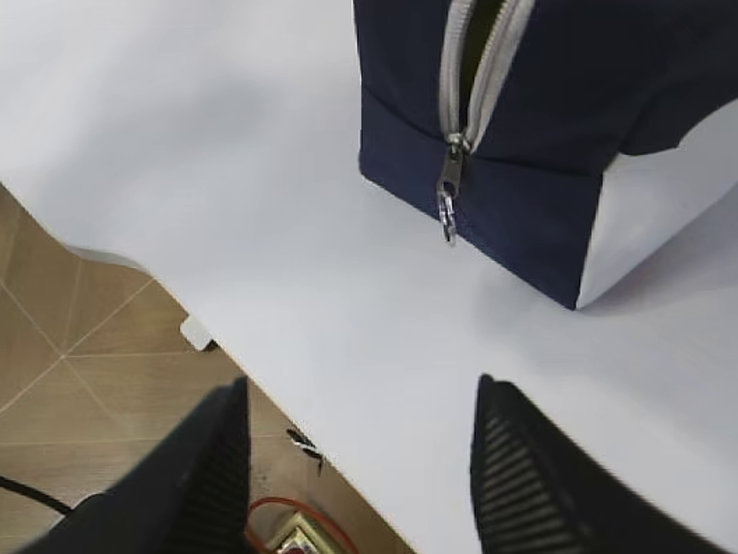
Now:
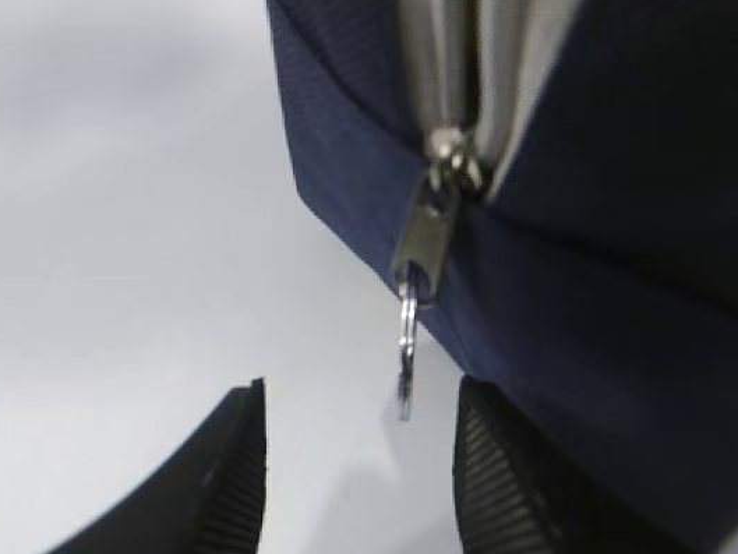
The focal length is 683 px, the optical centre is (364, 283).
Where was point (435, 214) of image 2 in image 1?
[454, 162]
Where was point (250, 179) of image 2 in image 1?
[320, 169]
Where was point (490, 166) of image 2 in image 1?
[471, 141]
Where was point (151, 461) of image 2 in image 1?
[320, 320]
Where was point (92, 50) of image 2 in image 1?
[195, 113]
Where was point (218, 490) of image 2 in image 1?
on the gripper
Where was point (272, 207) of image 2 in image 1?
[338, 182]
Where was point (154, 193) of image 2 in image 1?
[269, 189]
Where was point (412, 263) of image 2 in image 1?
[446, 183]
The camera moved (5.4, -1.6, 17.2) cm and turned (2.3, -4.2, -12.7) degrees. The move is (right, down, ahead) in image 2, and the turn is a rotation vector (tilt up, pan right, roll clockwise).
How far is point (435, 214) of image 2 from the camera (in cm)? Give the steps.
Match in image 1: (454, 162)
Lens distortion: small
Corrected for the turn = (454, 162) rotated by (-2.3, 4.2, 12.7) degrees = (526, 217)
Shift in x = 526 - 435 = 91 px
Pixels from centre = 526 - 364 = 162 px
Depth = (focal length * move right - pixels from centre * move ahead) / shift = (683 * 5.4 - 162 * 17.2) / 91 = (3688.2 - 2786.4) / 91 = 901.8 / 91 = 9.9 cm
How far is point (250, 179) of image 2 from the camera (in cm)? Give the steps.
Match in image 1: (320, 169)
Lens distortion: small
Corrected for the turn = (320, 169) rotated by (-2.3, 4.2, 12.7) degrees = (393, 196)
Shift in x = 393 - 250 = 143 px
Pixels from centre = 393 - 364 = 29 px
Depth = (focal length * move right - pixels from centre * move ahead) / shift = (683 * 5.4 - 29 * 17.2) / 143 = (3688.2 - 498.8) / 143 = 3189.4 / 143 = 22.3 cm
